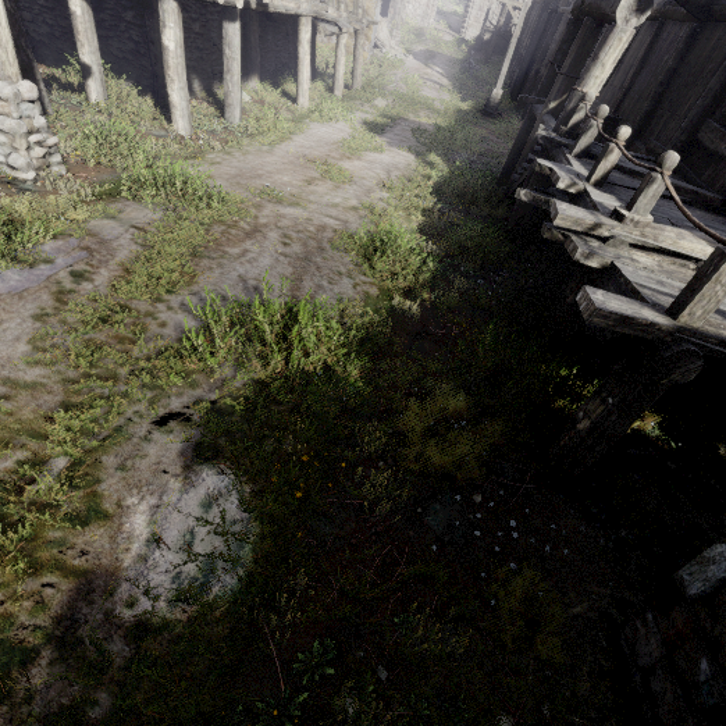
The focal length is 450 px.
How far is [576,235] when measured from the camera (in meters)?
4.98

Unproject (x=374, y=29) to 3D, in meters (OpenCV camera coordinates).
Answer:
(0.85, -21.30, 29.59)

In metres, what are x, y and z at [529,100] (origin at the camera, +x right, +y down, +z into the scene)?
(4.39, -6.85, 11.78)

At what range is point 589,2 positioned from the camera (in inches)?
369

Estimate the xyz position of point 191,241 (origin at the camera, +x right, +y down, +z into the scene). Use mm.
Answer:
(-2343, -1654, 6343)

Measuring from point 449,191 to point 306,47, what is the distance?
8466mm

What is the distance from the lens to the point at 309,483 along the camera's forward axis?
3.54 meters

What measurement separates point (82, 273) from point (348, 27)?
16666 mm

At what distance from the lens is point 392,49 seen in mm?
32141

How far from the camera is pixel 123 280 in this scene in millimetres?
5272

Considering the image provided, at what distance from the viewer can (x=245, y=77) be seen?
53.4 ft

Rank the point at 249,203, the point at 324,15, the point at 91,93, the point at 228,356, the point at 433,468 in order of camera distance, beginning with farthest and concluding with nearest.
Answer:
the point at 324,15, the point at 91,93, the point at 249,203, the point at 228,356, the point at 433,468

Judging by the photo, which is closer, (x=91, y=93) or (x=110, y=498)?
(x=110, y=498)

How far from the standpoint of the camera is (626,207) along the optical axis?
5.09 meters

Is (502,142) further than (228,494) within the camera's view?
Yes

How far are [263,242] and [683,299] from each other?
5.41m

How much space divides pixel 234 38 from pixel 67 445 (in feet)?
38.6

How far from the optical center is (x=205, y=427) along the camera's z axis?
148 inches

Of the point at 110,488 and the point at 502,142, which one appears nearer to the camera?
the point at 110,488

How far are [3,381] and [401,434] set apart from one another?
3438 millimetres

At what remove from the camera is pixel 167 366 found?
416 cm

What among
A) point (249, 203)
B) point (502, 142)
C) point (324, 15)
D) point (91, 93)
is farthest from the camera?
point (502, 142)

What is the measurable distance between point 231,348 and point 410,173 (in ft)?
29.6
